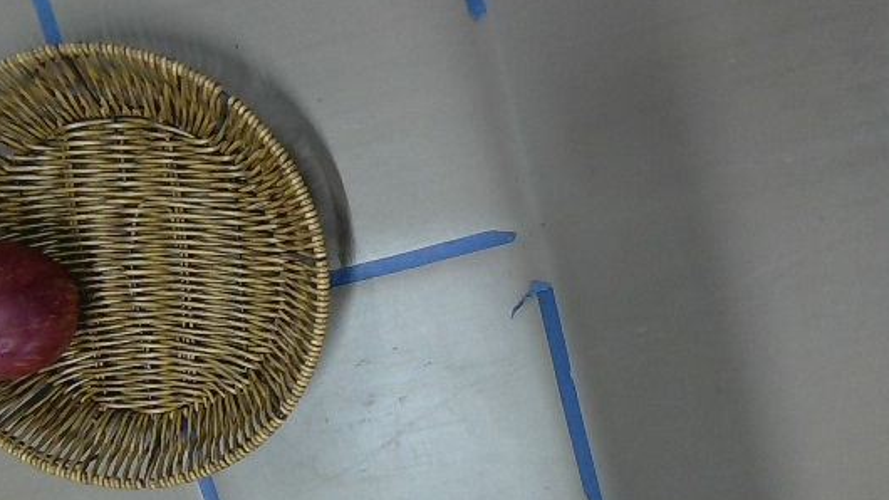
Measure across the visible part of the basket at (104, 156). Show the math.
Physical span ≈ 25.3 cm
Edge pixels: (119, 46), (119, 487)
Apparent span = 487 − 46 = 441 px
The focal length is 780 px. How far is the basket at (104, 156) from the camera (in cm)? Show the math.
Depth = focal length × physical span / apparent span = 780 × 25.3 / 441 = 44.7 cm
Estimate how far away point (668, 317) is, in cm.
46.0
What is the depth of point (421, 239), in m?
0.459
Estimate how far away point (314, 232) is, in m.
0.427
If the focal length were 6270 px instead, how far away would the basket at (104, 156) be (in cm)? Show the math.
Depth = focal length × physical span / apparent span = 6270 × 25.3 / 441 = 359.7 cm
